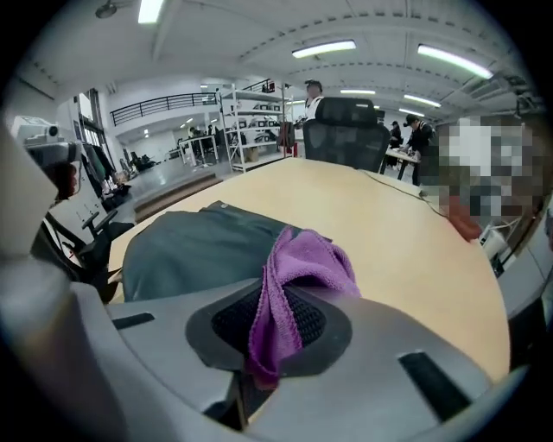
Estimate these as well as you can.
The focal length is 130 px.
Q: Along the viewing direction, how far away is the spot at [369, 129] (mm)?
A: 539
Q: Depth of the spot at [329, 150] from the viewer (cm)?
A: 72
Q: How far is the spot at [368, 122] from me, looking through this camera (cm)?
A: 52
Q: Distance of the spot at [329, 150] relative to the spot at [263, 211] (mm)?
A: 666
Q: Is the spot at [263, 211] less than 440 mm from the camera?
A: Yes.
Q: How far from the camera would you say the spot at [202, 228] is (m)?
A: 0.26
